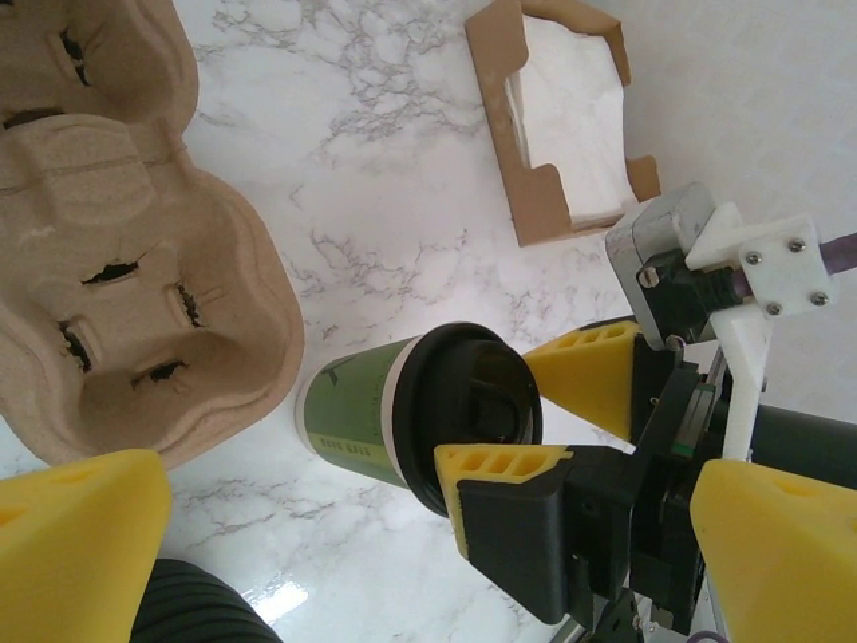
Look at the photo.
Operator: If the camera panned right, would the cup carrier @ (x=146, y=268)'s distance from the centre of the view grow?
Options: yes | no
Robot: yes
Operator: Were this image turned on its side clockwise, would the takeout coffee @ (x=350, y=415) be shown above or below the cup carrier @ (x=146, y=268)?
Options: below | above
Robot: below
Operator: With a dark bar growing down from the image's top, would the takeout coffee @ (x=350, y=415) stay uncovered longer than the cup carrier @ (x=146, y=268)?
Options: no | yes
Robot: yes
